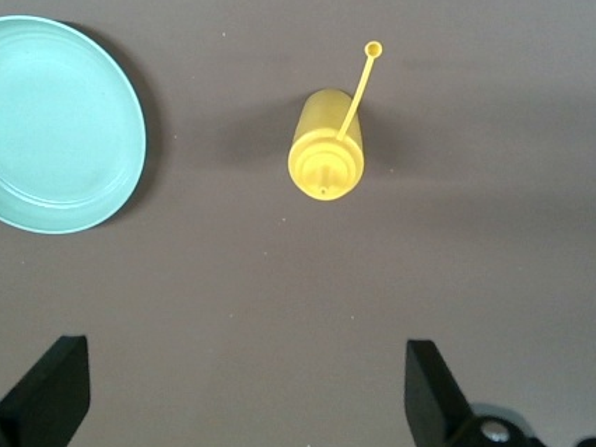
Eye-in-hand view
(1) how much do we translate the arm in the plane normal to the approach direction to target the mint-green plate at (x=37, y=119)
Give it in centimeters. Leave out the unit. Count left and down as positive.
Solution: [21.6, -5.2]
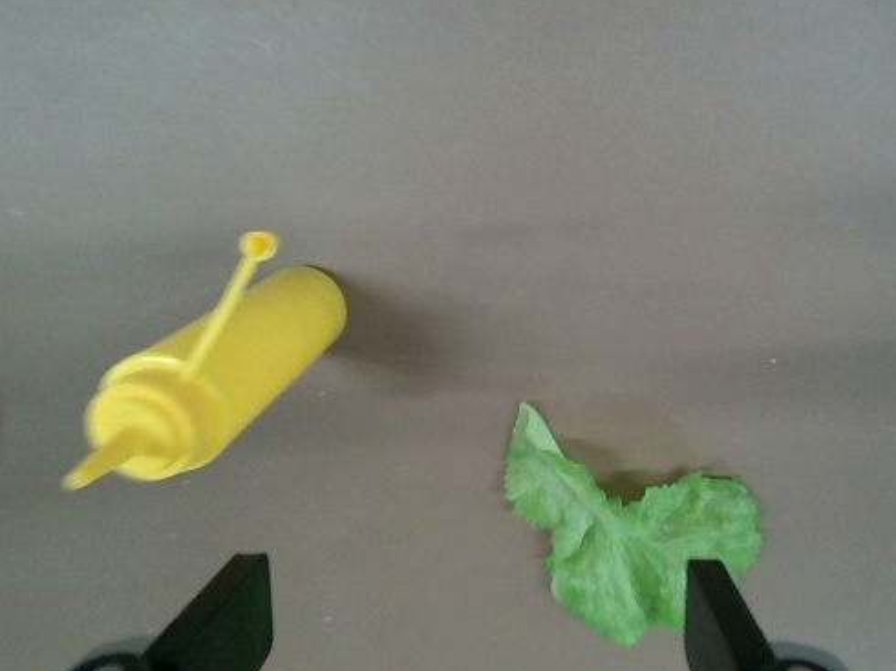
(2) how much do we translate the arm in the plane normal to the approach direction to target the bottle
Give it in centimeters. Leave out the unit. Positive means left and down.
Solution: [11.0, -2.2]
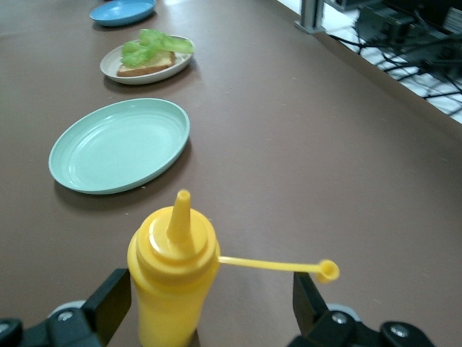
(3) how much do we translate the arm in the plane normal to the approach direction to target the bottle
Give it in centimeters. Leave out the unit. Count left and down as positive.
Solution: [1.8, -2.6]
